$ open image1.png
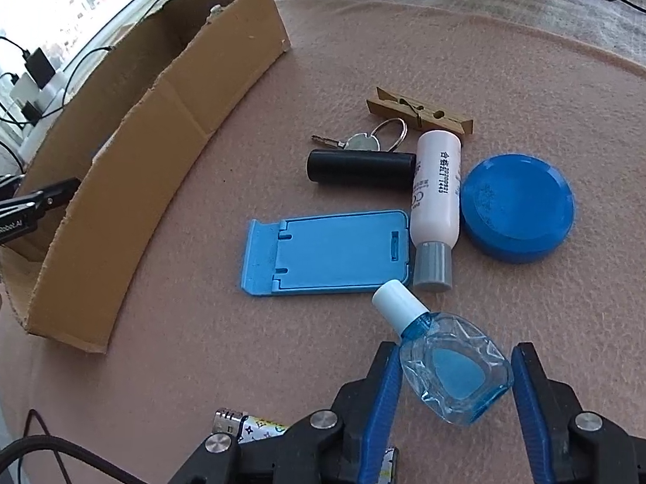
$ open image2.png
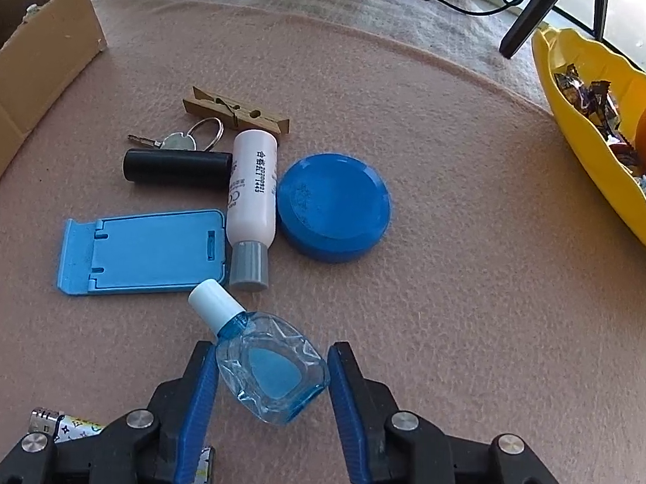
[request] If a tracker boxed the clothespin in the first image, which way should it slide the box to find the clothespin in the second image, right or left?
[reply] left
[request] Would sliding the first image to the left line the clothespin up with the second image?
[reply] yes
